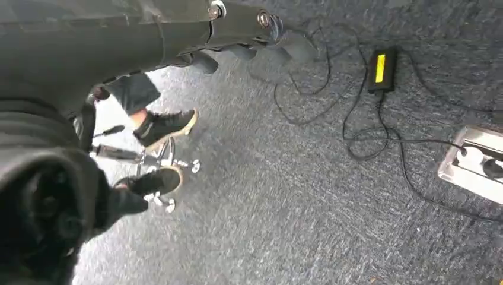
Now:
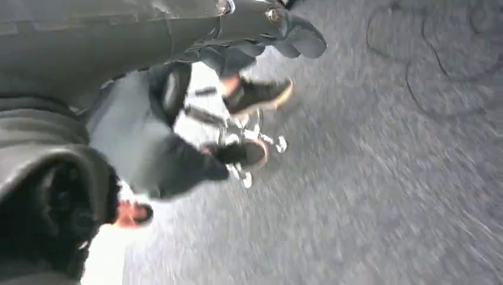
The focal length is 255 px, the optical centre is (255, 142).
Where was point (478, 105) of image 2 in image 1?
[321, 111]
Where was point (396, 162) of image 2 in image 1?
[280, 162]
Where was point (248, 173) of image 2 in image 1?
[171, 199]
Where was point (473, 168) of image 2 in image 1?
[324, 156]
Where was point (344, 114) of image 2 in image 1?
[240, 131]
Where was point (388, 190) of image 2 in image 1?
[277, 185]
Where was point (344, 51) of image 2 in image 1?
[234, 79]
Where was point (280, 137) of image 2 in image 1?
[194, 159]
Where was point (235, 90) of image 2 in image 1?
[144, 124]
